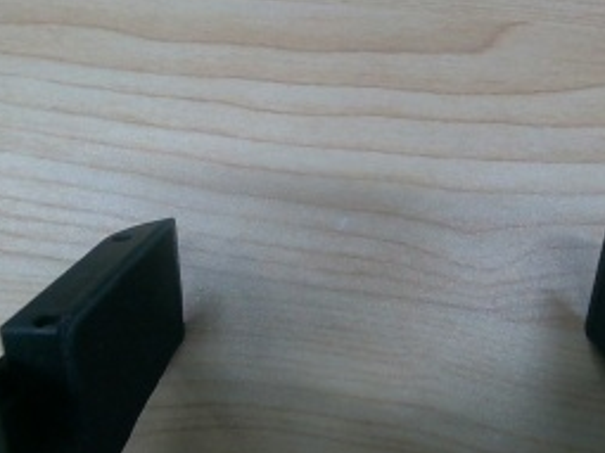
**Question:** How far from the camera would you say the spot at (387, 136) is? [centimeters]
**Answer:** approx. 14.7 centimetres

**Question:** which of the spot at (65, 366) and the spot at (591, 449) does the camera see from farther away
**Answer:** the spot at (591, 449)

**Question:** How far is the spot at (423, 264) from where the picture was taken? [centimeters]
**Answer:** approx. 13.3 centimetres

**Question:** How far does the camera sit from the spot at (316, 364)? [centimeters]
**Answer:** approx. 12.6 centimetres

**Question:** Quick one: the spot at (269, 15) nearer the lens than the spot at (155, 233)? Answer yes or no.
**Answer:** no

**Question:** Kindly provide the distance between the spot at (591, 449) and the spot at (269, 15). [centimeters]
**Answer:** approx. 15.2 centimetres

